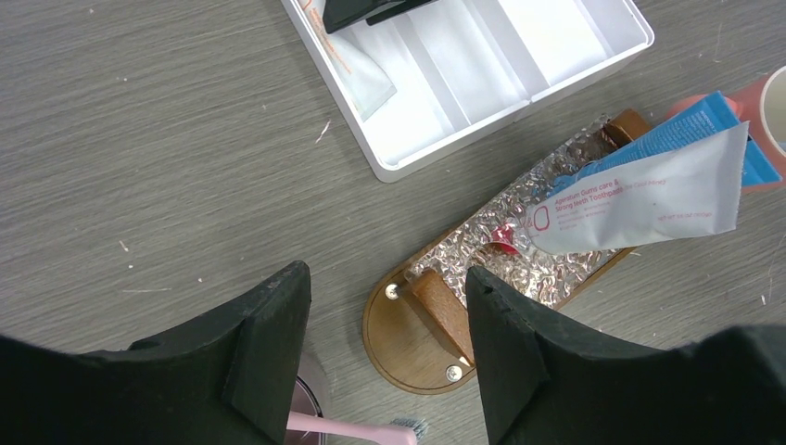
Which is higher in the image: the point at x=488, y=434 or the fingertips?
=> The fingertips
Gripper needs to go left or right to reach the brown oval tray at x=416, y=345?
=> Right
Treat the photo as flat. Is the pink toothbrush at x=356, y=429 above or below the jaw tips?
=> Below
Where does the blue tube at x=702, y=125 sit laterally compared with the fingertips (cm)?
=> Right: 14.2 centimeters
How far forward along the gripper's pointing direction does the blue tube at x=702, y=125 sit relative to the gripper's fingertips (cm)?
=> 6.7 centimeters
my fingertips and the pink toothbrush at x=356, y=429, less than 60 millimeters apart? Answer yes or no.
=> No
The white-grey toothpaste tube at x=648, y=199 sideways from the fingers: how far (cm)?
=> Right: 11.6 centimeters
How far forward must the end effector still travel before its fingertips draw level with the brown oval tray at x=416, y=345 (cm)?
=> 4.2 centimeters
